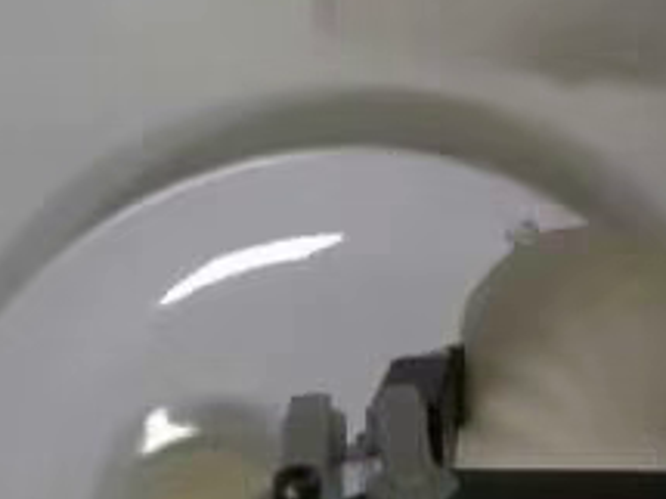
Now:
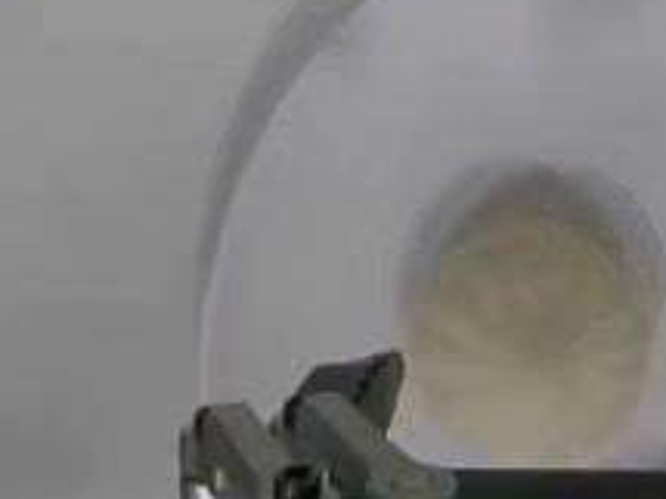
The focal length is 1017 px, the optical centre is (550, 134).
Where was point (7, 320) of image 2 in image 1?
out of view
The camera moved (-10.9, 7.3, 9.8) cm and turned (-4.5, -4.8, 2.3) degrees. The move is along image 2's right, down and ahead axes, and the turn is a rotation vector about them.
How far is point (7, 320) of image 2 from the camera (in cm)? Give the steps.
In image 1: out of view, so can't triangulate
Estimated depth: about 32.1 cm
